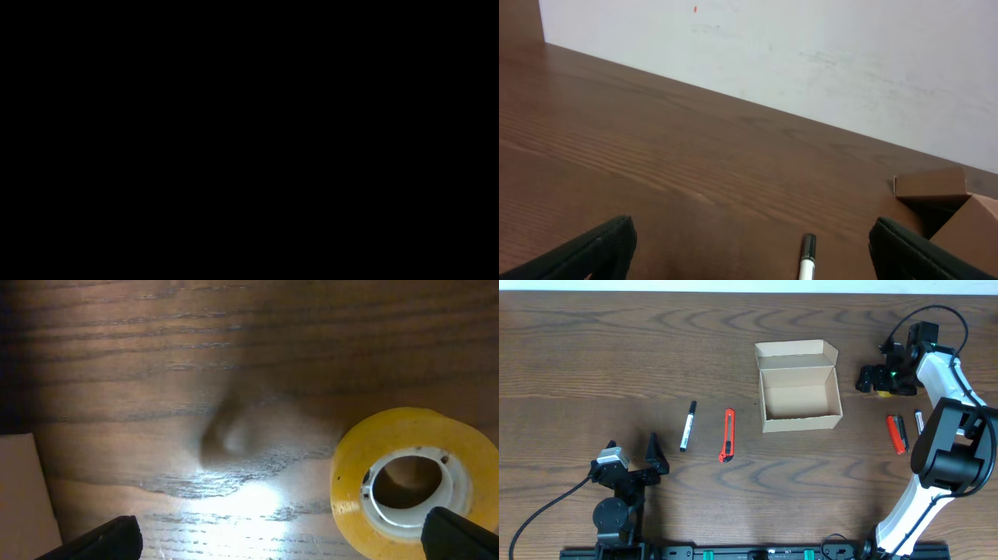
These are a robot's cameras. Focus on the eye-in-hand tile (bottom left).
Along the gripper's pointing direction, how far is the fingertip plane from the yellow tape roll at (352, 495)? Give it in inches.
0.4 in
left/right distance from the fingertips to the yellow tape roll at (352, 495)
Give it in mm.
26 mm to the right
